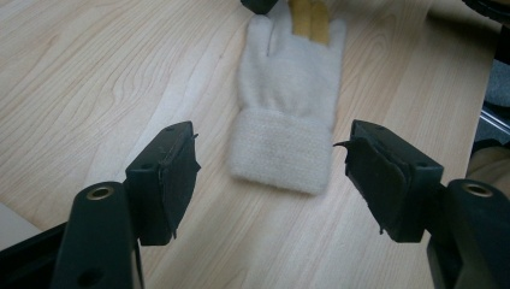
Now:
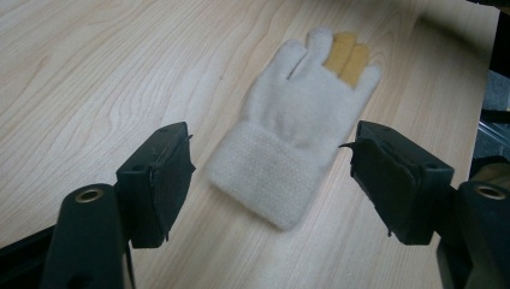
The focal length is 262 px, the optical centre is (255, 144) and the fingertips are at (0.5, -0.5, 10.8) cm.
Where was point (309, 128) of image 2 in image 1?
[306, 94]
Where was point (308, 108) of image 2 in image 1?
[299, 77]
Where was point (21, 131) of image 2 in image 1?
[31, 103]
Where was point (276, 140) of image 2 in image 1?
[281, 116]
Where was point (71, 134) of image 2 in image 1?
[77, 106]
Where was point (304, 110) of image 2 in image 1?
[296, 79]
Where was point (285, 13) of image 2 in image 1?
out of view
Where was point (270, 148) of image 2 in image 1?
[279, 126]
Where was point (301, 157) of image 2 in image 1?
[309, 124]
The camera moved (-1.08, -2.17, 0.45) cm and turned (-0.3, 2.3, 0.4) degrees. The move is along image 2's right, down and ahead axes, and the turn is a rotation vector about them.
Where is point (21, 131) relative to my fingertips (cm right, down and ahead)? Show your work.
Match in image 1: (31, 103)
Lens distortion: small
With the camera's turn undone = (31, 103) rotated by (0.3, -2.3, -0.4) degrees = (12, 102)
Disparity in y = 102 - 131 = -29 px
Pixels from centre = 102 - 144 = -42 px
Depth = (focal length · move down - pixels from centre · move ahead) / disparity = (262 · (-2.17) - (-42) · 0.45) / (-29) = (-568.54 - (-18.9)) / (-29) = -549.64 / (-29) = 19.0 cm
Right of the camera ≈ -17.2 cm
Down from the camera ≈ -0.9 cm
Offset = (right, down, depth) - fingertips = (-17.2, -0.9, 19.0) - (0.5, -0.5, 10.8) = (-17.7, -0.4, 8.2) cm
If I closed now, would that point be between the fingertips? no
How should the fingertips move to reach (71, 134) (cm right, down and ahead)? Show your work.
Match in image 1: (77, 106)
Lens distortion: small
With the camera's turn undone = (77, 106) rotated by (0.3, -2.3, -0.4) degrees = (61, 105)
Disparity in y = 105 - 134 = -29 px
Pixels from centre = 105 - 144 = -39 px
Depth = (focal length · move down - pixels from centre · move ahead) / disparity = (262 · (-2.17) - (-39) · 0.45) / (-29) = (-568.54 - (-17.55)) / (-29) = -550.99 / (-29) = 19.0 cm
Right of the camera ≈ -13.5 cm
Down from the camera ≈ -0.8 cm
Offset = (right, down, depth) - fingertips = (-13.5, -0.8, 19.0) - (0.5, -0.5, 10.8) = (-14.0, -0.3, 8.2) cm
If I closed now, would that point be between the fingertips? no
